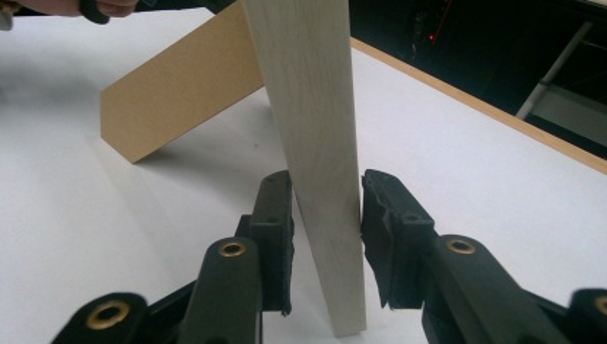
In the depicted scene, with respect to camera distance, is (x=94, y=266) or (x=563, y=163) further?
(x=563, y=163)

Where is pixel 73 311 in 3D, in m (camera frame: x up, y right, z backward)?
(-0.073, -0.120, -0.163)

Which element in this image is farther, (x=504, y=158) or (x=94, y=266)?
(x=504, y=158)

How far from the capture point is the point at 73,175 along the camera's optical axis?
0.23 metres

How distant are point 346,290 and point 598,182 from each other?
1.233 feet

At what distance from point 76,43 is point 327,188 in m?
0.44

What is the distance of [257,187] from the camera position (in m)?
0.25

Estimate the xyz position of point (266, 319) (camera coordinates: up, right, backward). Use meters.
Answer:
(-0.083, -0.021, -0.178)

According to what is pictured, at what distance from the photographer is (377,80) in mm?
450

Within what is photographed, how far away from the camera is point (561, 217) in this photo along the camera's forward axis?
294mm

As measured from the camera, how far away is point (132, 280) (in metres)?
0.18

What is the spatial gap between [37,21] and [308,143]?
0.51m

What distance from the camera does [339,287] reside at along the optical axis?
139 millimetres

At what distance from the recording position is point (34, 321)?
0.513 feet

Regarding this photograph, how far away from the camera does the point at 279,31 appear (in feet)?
0.22

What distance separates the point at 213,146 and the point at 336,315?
18.3cm

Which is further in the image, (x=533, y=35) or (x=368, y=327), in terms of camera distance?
(x=533, y=35)

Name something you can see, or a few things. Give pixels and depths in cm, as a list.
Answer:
- tan leg (174, 86): 22.5 cm
